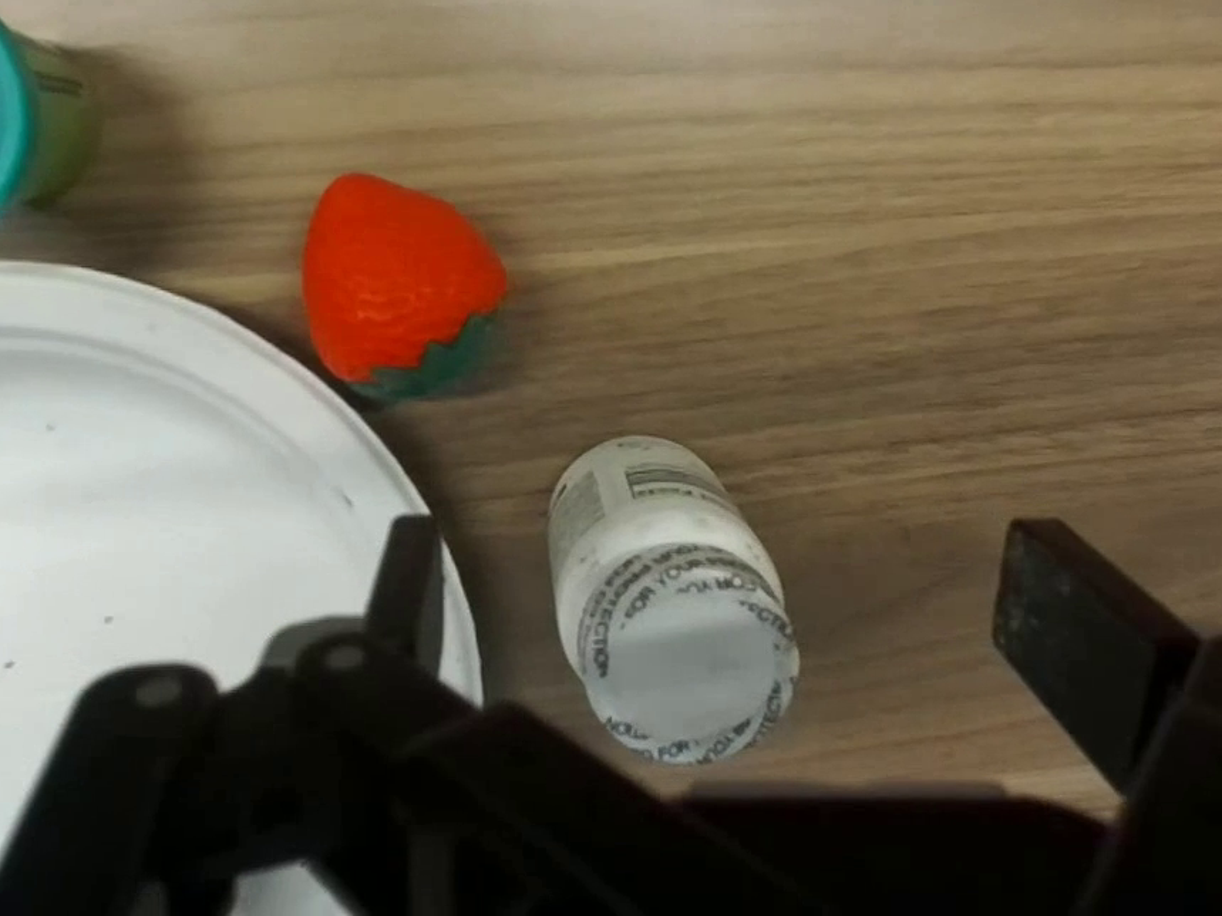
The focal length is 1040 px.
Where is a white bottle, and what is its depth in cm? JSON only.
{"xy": [677, 640], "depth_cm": 18.9}
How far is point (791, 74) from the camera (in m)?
0.248
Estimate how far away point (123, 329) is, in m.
0.239
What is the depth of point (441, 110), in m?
0.248
